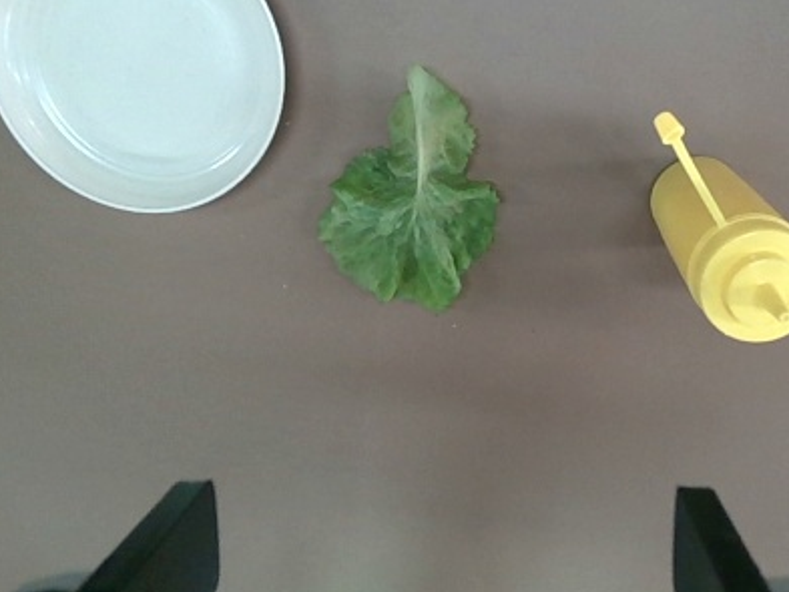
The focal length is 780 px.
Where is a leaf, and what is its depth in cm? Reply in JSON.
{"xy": [410, 211], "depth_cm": 53.1}
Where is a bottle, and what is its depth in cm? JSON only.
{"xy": [741, 251], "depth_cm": 38.2}
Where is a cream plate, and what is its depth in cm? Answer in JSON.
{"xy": [133, 57], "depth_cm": 51.9}
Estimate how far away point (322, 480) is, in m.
0.623
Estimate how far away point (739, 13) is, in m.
0.505
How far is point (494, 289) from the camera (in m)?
0.571
